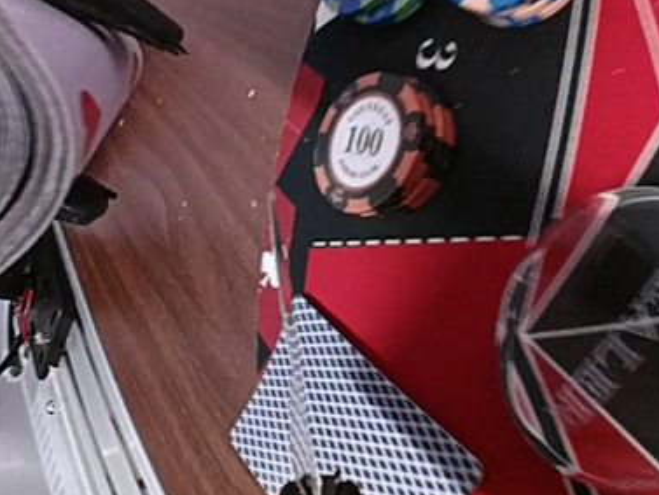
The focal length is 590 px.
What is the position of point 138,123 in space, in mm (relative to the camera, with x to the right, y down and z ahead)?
(-109, -70, 323)

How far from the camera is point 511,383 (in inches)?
5.01

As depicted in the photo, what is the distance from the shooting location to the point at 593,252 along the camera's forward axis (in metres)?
0.118

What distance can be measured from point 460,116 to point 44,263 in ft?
1.103

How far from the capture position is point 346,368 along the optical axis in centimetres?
16.8

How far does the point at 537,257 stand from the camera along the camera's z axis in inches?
5.04

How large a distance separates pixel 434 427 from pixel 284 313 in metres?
0.070

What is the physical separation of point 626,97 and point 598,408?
6.7 centimetres

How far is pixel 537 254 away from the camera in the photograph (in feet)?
0.421

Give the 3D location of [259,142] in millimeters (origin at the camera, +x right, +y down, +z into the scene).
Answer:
(-27, -41, 227)

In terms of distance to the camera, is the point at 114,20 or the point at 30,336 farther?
the point at 30,336

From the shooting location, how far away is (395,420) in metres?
0.152

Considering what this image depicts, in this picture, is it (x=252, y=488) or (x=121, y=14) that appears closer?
(x=121, y=14)

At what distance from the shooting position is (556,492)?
0.388 ft

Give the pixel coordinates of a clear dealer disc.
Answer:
(637, 340)

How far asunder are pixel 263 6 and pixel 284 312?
134 millimetres

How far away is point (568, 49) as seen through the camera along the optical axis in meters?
0.130

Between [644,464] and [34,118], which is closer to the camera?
[34,118]
